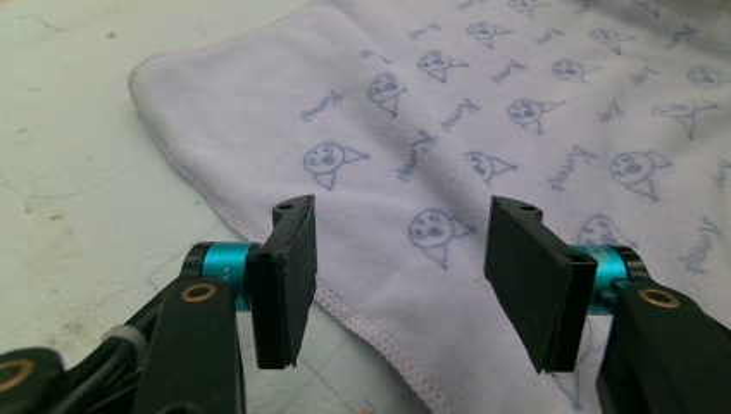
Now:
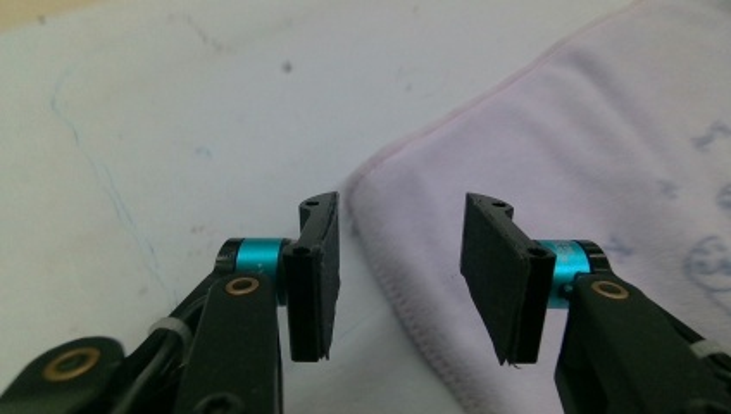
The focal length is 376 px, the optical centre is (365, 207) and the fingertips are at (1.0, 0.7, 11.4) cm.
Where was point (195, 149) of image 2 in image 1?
[28, 88]
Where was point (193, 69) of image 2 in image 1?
[35, 44]
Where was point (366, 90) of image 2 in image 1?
[170, 41]
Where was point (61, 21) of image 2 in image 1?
out of view
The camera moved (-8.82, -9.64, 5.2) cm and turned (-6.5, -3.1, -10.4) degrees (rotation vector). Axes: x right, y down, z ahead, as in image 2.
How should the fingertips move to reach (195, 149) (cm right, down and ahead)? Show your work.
Same point in image 1: (28, 88)
Lens distortion: small
With the camera's turn undone = (28, 88) rotated by (6.5, 3.1, 10.4) degrees = (77, -13)
Shift in y = -13 - 149 = -162 px
Pixels from centre = -13 - 207 = -220 px
Depth = (focal length * move down - pixels from centre * move ahead) / shift = (376 * (-9.64) - (-220) * 5.2) / (-162) = (-3624.64 - (-1144)) / (-162) = -2480.64 / (-162) = 15.3 cm
Right of the camera = (x - centre x) * depth / focal length = (195 - 365) * 15.3 / 376 = -6.9 cm
Down from the camera = (y - centre y) * depth / focal length = (149 - 207) * 15.3 / 376 = -2.4 cm
From the fingertips = (right, down, depth) - fingertips = (-6.9, -2.4, 15.3) - (1.0, 0.7, 11.4) = (-7.9, -3.1, 3.9) cm
Would closing now pinch that exact spot? no
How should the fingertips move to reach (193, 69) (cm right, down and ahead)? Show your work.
Same point in image 1: (35, 44)
Lens distortion: small
With the camera's turn undone = (35, 44) rotated by (6.5, 3.1, 10.4) degrees = (88, -59)
Shift in y = -59 - 69 = -128 px
Pixels from centre = -59 - 207 = -266 px
Depth = (focal length * move down - pixels from centre * move ahead) / shift = (376 * (-9.64) - (-266) * 5.2) / (-128) = (-3624.64 - (-1383.2)) / (-128) = -2241.44 / (-128) = 17.5 cm
Right of the camera = (x - centre x) * depth / focal length = (193 - 365) * 17.5 / 376 = -8.0 cm
Down from the camera = (y - centre y) * depth / focal length = (69 - 207) * 17.5 / 376 = -6.4 cm
From the fingertips = (right, down, depth) - fingertips = (-8.0, -6.4, 17.5) - (1.0, 0.7, 11.4) = (-9.0, -7.1, 6.1) cm
Would closing now pinch that exact spot? no
